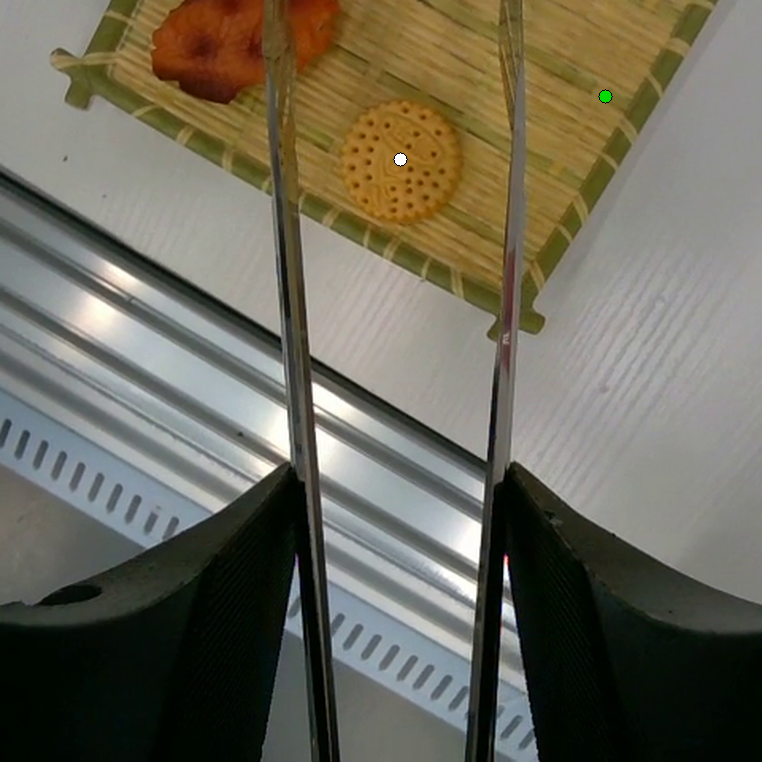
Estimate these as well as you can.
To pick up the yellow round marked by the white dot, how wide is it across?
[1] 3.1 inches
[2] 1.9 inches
[2]
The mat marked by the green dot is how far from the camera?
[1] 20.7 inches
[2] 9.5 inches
[2]
